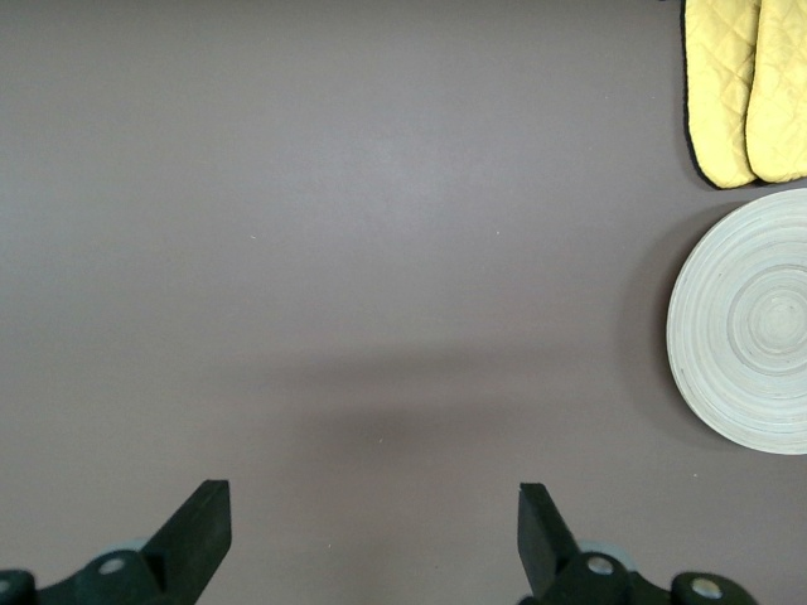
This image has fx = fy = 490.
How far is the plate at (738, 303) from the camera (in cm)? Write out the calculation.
Real size ≈ 26.7 cm
Edges: (737, 209), (737, 441)
Apparent size = 441 − 209 = 232 px
Distance = focal length × real size / apparent size = 490 × 26.7 / 232 = 56.4 cm
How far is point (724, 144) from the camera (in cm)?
52.8
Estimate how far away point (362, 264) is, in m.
0.555
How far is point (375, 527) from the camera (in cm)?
59.5
